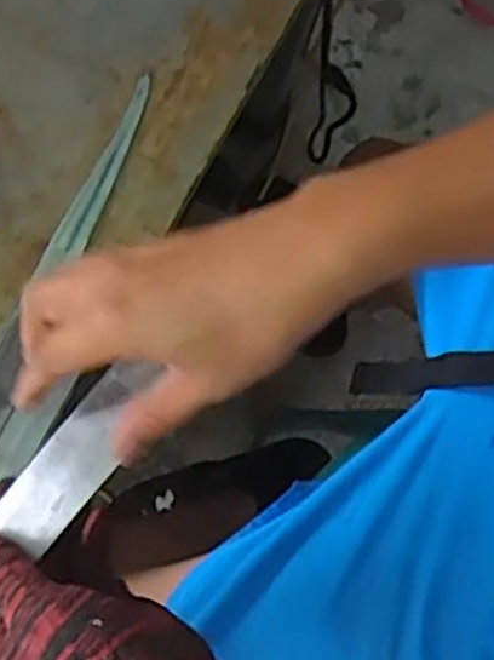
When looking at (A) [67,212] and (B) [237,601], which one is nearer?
(B) [237,601]

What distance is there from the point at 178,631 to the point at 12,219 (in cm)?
27.9

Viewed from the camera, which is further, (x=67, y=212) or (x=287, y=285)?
(x=67, y=212)

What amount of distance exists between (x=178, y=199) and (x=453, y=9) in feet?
3.580

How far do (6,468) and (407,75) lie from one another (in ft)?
3.725

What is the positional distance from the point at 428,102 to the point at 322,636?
1.127 meters

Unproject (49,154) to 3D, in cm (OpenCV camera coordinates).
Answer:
(-12.9, -11.4, 55.7)

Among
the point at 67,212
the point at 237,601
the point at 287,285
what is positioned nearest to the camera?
the point at 287,285

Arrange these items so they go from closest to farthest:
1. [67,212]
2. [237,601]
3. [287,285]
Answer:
[287,285] → [237,601] → [67,212]

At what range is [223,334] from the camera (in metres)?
0.357

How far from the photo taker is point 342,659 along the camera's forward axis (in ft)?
1.544

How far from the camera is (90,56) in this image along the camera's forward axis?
573 millimetres

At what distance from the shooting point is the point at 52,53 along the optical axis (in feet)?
1.873

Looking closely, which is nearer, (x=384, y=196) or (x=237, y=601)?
(x=384, y=196)

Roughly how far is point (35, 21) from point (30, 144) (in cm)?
8.8

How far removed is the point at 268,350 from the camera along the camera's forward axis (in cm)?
36.1

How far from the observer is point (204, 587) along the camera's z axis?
0.506 metres

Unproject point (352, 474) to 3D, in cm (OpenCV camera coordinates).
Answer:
(6.3, 8.7, 53.6)

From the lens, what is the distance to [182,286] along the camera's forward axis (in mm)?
352

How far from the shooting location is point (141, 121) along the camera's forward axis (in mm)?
564

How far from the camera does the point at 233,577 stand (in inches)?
19.61

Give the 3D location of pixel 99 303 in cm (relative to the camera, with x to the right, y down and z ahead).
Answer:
(-6.2, -1.1, 36.1)

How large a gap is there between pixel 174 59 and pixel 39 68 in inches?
3.53
